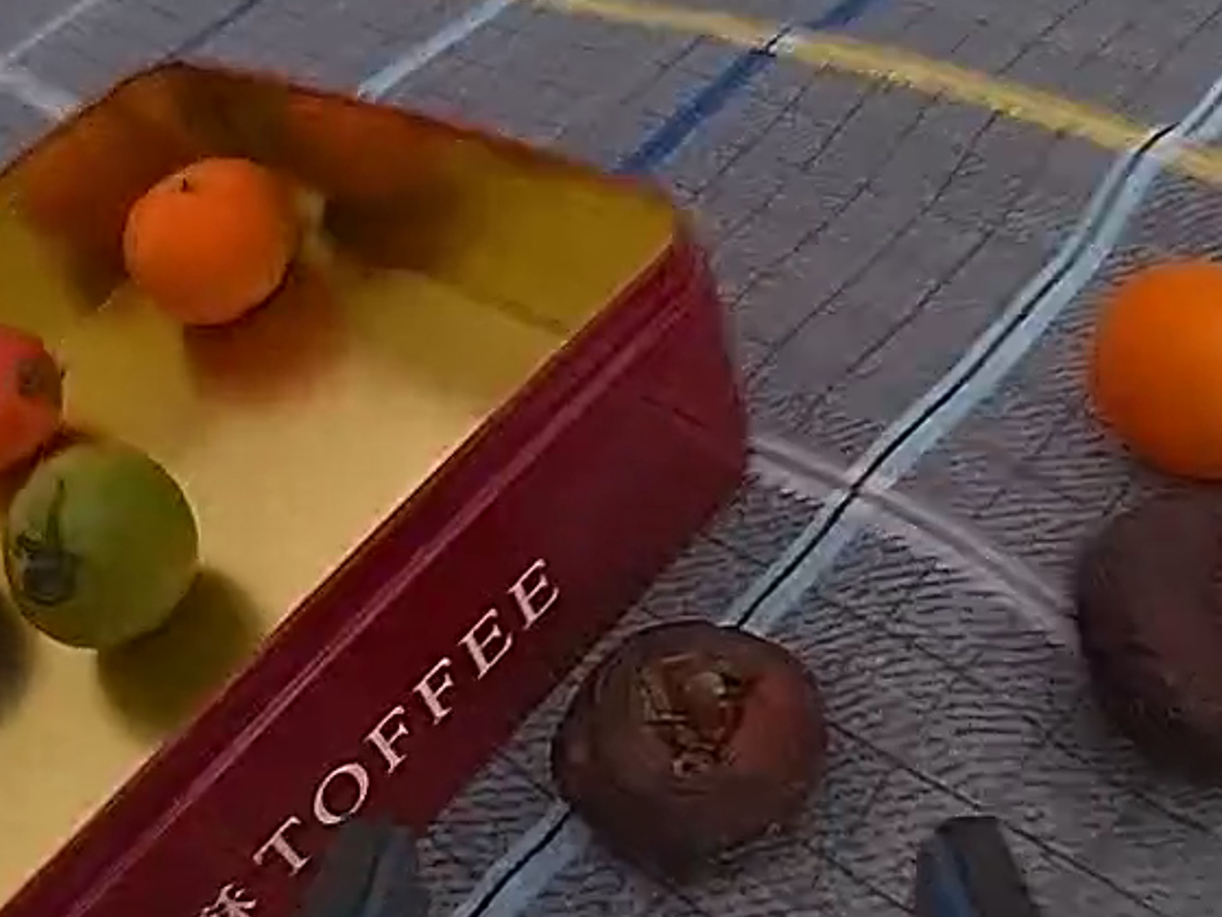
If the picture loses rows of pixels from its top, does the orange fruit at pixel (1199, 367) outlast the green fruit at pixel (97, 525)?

no

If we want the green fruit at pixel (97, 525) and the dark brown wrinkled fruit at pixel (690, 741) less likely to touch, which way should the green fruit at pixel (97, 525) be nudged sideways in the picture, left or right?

left

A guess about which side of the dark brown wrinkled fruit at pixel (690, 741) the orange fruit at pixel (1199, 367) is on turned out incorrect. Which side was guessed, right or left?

left

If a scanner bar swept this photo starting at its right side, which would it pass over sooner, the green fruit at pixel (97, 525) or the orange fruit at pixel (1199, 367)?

the orange fruit

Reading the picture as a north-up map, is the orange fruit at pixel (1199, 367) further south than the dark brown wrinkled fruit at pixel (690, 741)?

no

